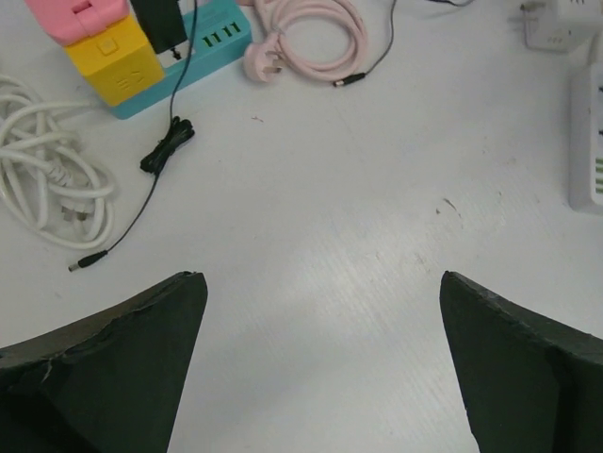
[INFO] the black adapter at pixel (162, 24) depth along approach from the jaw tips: 0.281 metres
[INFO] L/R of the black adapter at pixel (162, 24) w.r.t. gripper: left
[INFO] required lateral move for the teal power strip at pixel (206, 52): left
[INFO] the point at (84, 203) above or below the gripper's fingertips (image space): above
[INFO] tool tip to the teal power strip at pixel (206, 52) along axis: 0.291 metres
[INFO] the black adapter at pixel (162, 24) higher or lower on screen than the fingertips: higher
